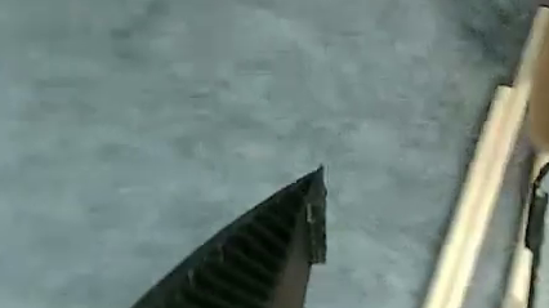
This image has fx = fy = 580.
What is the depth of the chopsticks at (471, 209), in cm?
18.8
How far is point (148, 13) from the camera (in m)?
0.189
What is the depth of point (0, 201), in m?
0.197
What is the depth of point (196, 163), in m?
0.195
